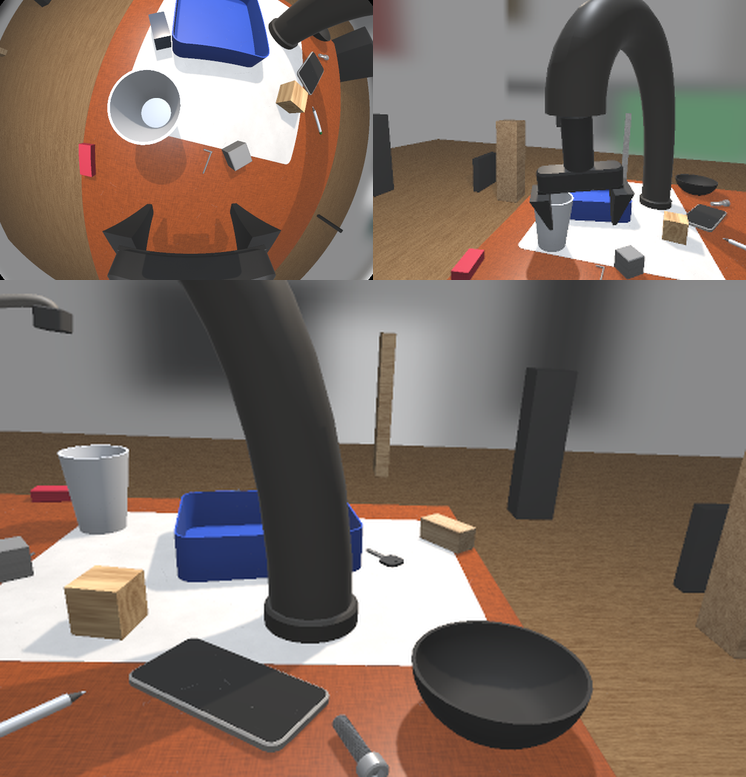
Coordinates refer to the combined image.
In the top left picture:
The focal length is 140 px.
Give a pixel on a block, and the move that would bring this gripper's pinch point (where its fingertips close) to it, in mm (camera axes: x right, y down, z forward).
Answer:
(87, 159), offset (-189, -43, 70)

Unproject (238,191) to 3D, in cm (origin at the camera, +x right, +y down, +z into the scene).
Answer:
(10.7, 10.6, 26.8)

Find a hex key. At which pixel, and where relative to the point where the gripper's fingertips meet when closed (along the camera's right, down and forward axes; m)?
(208,159), offset (0.033, -0.044, 0.103)

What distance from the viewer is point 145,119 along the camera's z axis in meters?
0.233

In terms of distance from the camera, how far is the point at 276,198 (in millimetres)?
281

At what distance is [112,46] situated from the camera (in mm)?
215

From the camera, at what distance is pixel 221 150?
0.835ft

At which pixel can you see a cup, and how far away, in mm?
(145, 105), 231 mm

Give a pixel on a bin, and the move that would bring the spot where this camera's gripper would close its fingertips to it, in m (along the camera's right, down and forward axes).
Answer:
(220, 30), offset (0.063, -0.299, 0.078)

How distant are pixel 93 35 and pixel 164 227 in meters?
1.501

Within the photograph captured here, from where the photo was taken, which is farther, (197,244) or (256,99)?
(197,244)

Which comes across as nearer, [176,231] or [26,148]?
[176,231]

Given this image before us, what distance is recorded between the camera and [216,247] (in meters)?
0.283

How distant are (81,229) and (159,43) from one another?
1777 millimetres

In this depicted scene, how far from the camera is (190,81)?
23.6cm

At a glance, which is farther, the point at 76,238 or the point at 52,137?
the point at 76,238

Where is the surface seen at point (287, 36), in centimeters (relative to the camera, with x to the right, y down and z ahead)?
(22.8, -23.3, 20.4)

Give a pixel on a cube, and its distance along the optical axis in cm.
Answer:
[237,155], 22.0 cm

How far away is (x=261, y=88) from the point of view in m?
0.248

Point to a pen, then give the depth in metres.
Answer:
[317, 121], 0.263 metres

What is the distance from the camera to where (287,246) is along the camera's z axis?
0.319 metres

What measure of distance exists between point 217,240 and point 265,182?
0.179 m

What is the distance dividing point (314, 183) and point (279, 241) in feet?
0.697
